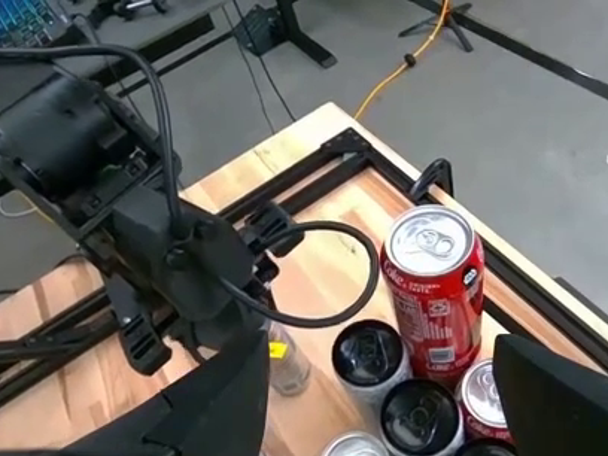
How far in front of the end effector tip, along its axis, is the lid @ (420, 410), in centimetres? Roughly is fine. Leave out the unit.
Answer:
18
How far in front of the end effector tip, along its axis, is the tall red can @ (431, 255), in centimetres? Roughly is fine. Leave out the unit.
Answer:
17
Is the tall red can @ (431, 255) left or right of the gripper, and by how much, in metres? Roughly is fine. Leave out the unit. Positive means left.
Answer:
-0.04
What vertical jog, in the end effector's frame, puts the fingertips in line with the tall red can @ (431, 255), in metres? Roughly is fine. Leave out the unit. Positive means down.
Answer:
0.04
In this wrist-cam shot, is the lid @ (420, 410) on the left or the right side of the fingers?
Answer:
right
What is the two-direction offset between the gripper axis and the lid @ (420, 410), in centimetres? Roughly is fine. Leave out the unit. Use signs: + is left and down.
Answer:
(-4, 15)
